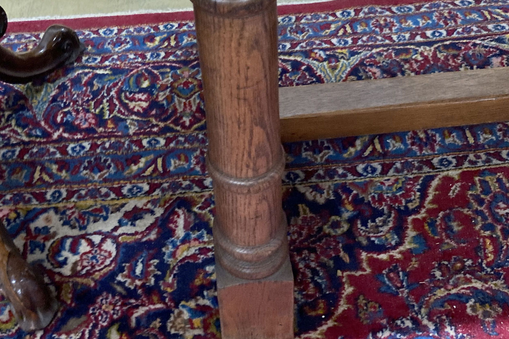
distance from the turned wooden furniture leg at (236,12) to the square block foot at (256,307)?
Somewhere around 17.6 in.
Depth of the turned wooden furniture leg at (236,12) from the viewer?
Depth: 37.5 in.
